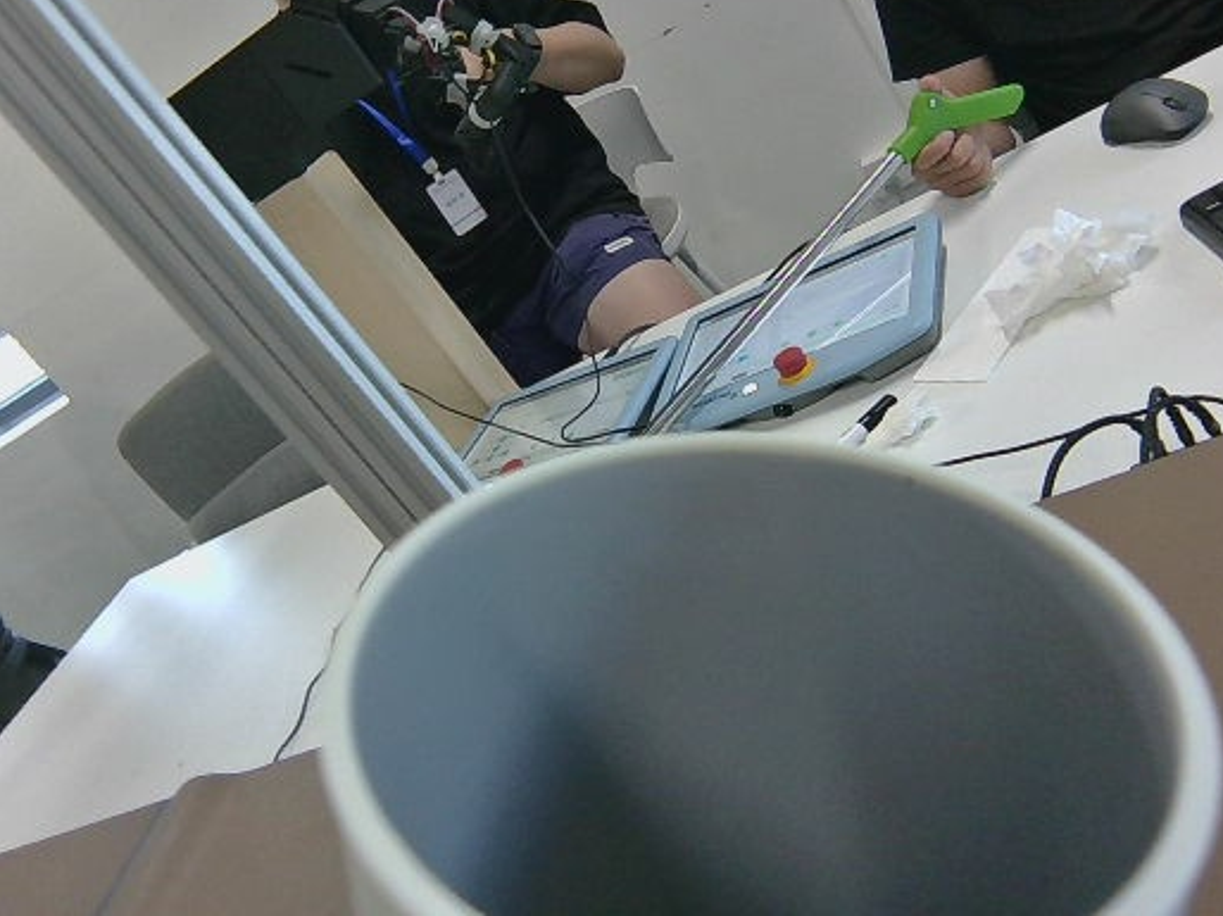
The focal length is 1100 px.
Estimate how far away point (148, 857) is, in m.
0.796
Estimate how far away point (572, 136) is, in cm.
167.1
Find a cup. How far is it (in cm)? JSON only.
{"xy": [715, 672], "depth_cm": 15.5}
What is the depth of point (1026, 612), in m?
0.127
